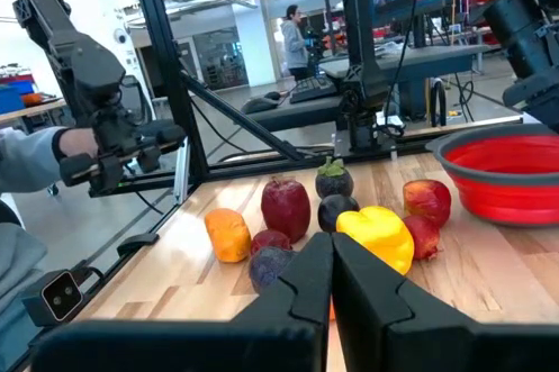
1. How much lateral travel brings the tool tip in line with the red apple at x=426, y=194? Round it.
right by 14cm
2. How far must the jaws travel forward to reach the level of the red apple at x=426, y=194? Round it.
31cm
